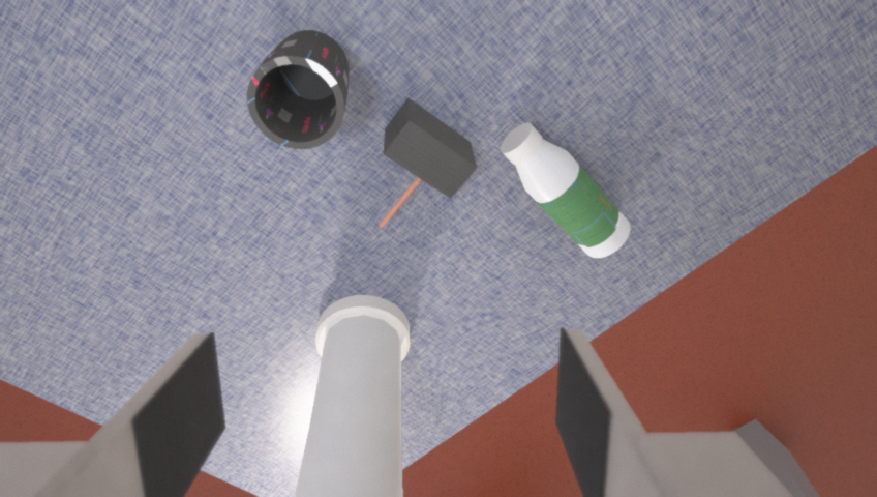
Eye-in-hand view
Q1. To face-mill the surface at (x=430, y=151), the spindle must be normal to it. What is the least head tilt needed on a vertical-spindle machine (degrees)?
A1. 0

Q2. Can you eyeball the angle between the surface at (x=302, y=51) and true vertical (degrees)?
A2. 0

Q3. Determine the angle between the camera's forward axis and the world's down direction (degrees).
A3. 34

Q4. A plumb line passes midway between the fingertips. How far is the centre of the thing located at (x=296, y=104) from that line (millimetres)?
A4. 68

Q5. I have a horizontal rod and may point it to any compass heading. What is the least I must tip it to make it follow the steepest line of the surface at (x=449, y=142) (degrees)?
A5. 89

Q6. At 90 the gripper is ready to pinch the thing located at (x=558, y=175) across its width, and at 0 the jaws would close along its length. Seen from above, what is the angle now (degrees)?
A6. 47

